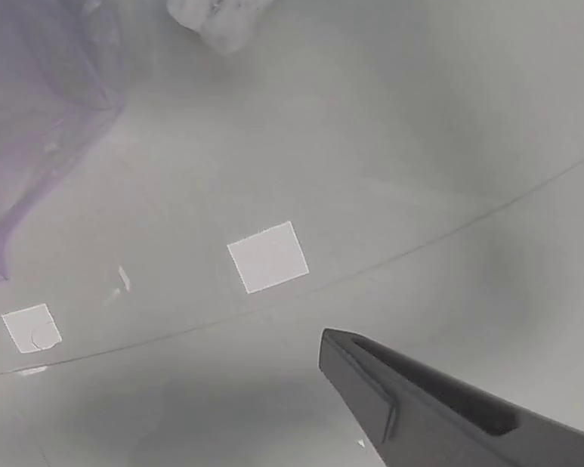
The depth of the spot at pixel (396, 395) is 8.5 centimeters.
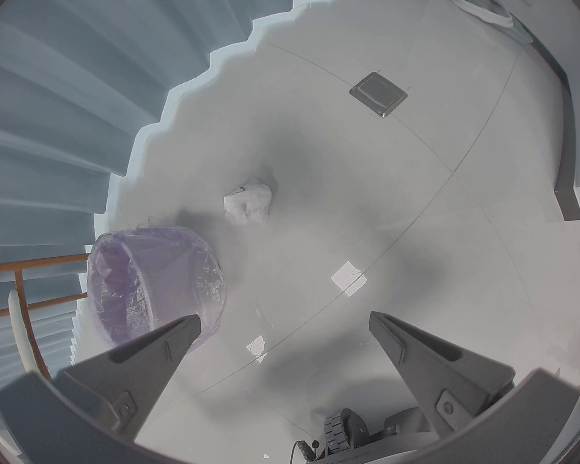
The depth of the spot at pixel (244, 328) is 43.2 centimeters.
